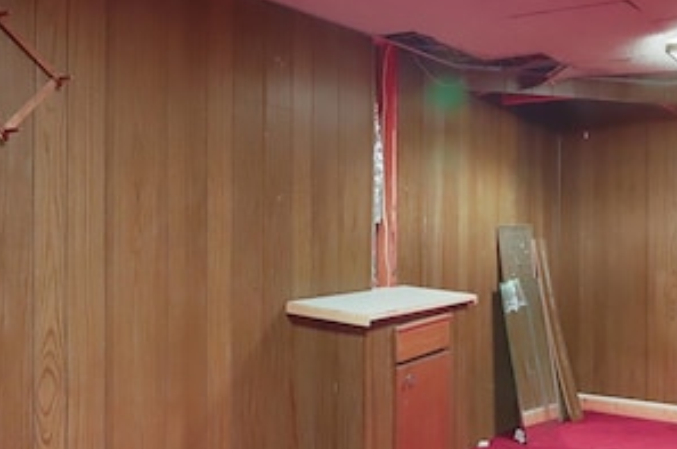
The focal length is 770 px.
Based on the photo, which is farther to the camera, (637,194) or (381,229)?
(637,194)

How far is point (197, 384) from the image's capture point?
2802 mm

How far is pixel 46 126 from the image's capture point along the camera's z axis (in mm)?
2387

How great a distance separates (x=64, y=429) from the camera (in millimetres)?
2416

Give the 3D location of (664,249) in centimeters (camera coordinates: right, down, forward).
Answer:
(212, 16, 477)

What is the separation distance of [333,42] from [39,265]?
1550 mm

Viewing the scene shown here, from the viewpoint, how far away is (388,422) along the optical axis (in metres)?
3.01

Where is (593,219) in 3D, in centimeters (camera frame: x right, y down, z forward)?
(174, -3, 506)

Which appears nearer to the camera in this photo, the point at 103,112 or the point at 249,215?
the point at 103,112

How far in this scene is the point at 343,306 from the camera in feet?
9.92

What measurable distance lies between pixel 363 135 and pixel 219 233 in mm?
940

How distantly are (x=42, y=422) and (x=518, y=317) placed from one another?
294 centimetres

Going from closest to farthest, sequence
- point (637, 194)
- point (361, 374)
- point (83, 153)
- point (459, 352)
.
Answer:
1. point (83, 153)
2. point (361, 374)
3. point (459, 352)
4. point (637, 194)

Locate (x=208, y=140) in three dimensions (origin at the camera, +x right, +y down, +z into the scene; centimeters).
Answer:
(-44, -29, 283)

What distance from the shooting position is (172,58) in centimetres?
271

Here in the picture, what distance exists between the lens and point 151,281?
8.71 ft

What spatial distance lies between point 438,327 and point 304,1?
143cm

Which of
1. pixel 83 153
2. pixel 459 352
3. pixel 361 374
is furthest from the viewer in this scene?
pixel 459 352

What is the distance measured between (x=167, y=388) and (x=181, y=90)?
1008 millimetres

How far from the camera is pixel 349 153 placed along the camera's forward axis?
3.45m

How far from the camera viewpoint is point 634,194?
4.88 m

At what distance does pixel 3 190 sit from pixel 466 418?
217cm

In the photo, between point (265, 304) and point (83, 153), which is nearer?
point (83, 153)
